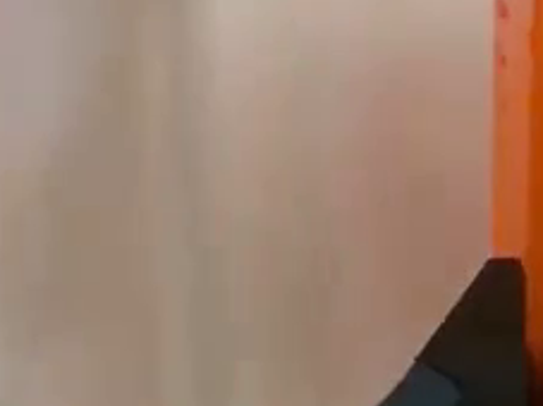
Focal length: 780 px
Where along the depth axis is the spot at pixel [276, 352], counting from the camera? Measure in centimetres. 29.8 centimetres
Which one is more distant from the lens: the spot at pixel [491, 297] or the spot at pixel [113, 60]? The spot at pixel [113, 60]
What's the depth of the spot at pixel [159, 237] in this frame? Measure in centimetres. 28.9 centimetres
Is the spot at pixel [309, 111] out past 15 centimetres from the camera? Yes
What's the camera's distance to the spot at pixel [252, 225]? Measure in centimetres. 29.6 centimetres
What's the camera's distance to the spot at pixel [276, 75]? Measure in centimetres. 29.9 centimetres
